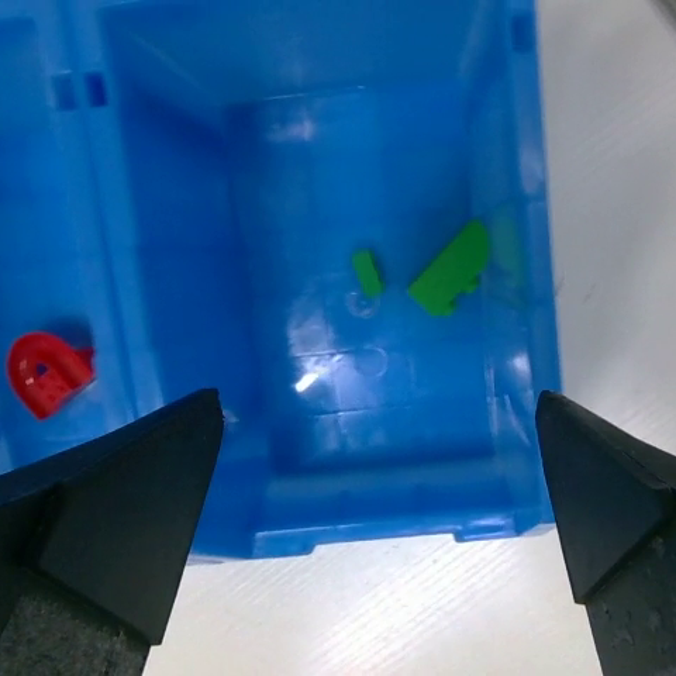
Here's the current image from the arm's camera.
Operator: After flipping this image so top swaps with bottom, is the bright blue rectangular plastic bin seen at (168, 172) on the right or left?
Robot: left
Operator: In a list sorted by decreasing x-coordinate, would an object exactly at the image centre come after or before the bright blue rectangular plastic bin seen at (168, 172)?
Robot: before
